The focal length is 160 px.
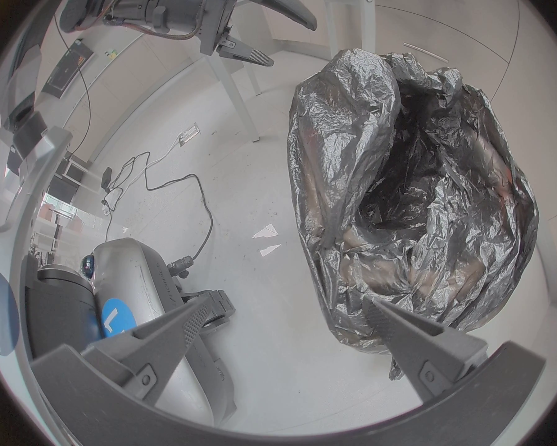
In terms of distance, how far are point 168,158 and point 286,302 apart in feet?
2.60

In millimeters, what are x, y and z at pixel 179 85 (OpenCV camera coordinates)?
(-990, -1336, 1116)

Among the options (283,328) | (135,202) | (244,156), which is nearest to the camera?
(283,328)

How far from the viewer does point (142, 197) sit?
2.047 feet

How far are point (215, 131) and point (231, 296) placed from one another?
2.075ft

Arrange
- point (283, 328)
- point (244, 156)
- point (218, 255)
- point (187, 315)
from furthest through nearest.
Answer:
point (244, 156) → point (218, 255) → point (283, 328) → point (187, 315)

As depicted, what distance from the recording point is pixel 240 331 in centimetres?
33.8

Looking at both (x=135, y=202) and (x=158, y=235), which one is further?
(x=135, y=202)

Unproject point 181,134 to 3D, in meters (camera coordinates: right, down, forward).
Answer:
(-0.506, -0.450, 0.690)

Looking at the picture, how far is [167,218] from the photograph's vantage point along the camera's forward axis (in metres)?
0.52

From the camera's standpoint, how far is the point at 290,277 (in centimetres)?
34.8

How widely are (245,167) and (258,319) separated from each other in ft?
1.40

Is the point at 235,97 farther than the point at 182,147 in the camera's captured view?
No

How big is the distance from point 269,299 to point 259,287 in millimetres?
36

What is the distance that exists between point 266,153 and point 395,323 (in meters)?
0.51

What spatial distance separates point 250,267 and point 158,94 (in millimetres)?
2254

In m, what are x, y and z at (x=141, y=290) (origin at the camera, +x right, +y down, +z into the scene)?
(-0.188, 0.094, 0.171)

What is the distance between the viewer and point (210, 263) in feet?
1.36

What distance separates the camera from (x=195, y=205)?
1.625ft

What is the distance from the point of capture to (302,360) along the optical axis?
285 millimetres

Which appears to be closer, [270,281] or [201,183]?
[270,281]

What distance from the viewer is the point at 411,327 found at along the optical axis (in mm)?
47

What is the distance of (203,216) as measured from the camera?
0.47 meters
